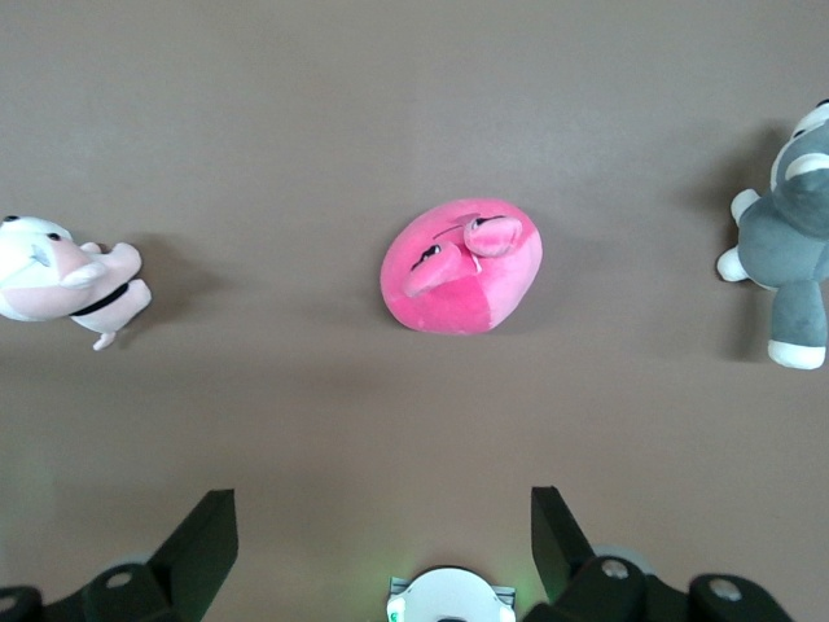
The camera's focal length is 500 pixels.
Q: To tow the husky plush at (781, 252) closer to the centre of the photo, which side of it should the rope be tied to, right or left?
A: left
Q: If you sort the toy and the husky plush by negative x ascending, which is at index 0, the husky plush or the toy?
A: the husky plush
